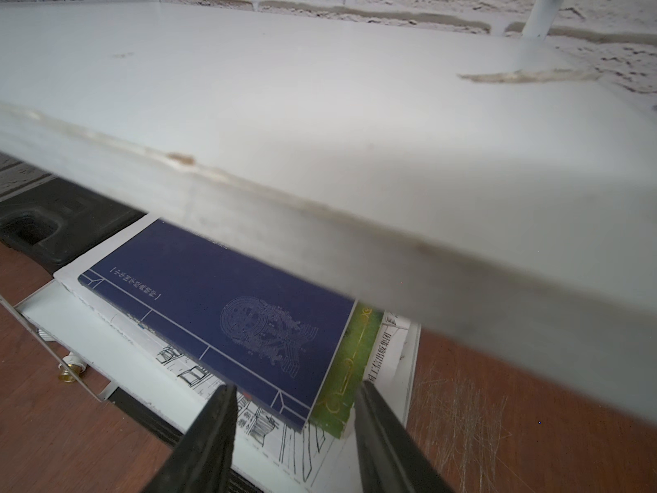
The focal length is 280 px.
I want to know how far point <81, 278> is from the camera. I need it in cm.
18.2 cm

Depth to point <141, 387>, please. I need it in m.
0.160 m

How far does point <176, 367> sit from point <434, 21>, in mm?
426 mm

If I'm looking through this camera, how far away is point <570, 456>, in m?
0.343 m

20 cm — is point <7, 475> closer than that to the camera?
nope

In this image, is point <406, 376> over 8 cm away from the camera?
yep

